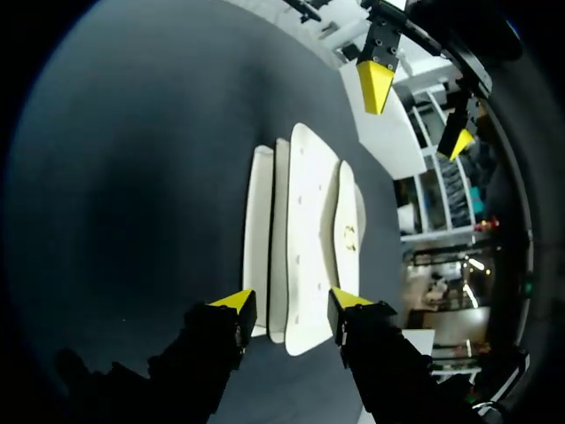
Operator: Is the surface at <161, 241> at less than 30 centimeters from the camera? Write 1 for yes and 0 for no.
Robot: 1
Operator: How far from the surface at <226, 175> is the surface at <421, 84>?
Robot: about 373.3 centimeters
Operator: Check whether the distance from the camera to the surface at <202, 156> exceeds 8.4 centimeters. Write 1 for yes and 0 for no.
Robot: 1
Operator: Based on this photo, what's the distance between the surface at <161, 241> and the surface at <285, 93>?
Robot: about 28.0 centimeters
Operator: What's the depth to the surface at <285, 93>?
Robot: about 26.9 centimeters
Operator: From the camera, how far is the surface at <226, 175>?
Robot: about 17.6 centimeters
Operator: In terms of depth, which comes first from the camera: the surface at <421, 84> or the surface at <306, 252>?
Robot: the surface at <306, 252>
